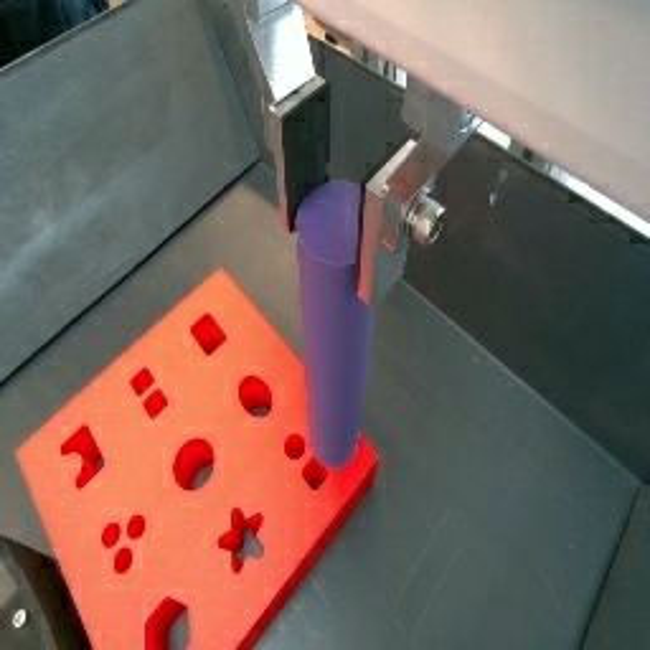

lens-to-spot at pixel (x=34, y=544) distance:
36 cm.
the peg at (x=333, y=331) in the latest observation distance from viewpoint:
16 cm.
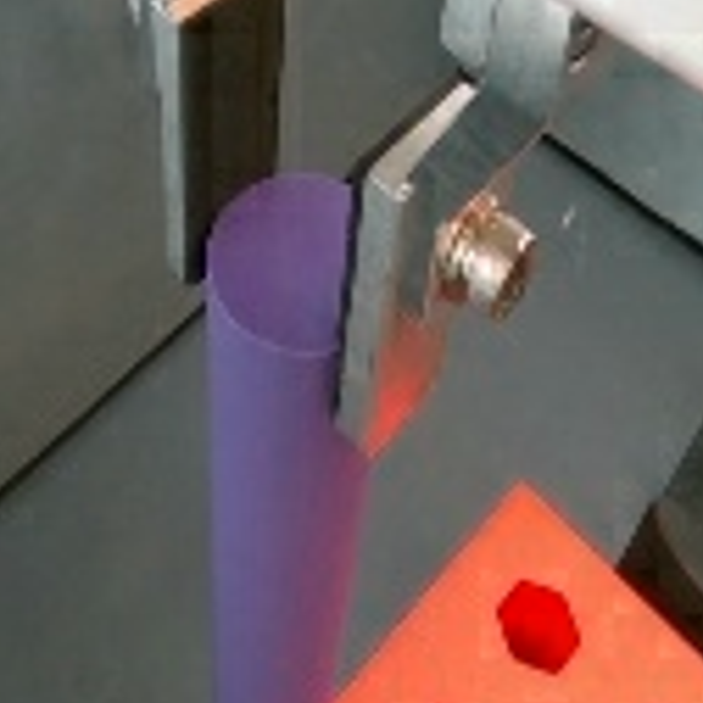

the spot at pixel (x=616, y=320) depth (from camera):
56 cm.
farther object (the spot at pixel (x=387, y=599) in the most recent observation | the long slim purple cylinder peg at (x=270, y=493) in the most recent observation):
The spot at pixel (x=387, y=599) in the most recent observation.
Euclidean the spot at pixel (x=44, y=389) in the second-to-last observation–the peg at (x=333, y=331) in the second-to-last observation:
41 cm.
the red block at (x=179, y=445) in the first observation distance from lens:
34 cm.
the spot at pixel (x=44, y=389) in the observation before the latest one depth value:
43 cm.
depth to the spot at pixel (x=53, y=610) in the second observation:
40 cm.
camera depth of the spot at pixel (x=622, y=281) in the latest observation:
58 cm.
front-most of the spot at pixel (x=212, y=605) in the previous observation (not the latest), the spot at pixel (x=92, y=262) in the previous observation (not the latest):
The spot at pixel (x=212, y=605) in the previous observation (not the latest).
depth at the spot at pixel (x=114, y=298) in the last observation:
47 cm.
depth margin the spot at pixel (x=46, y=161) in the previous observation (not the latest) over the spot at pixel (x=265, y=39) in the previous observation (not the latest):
33 cm.
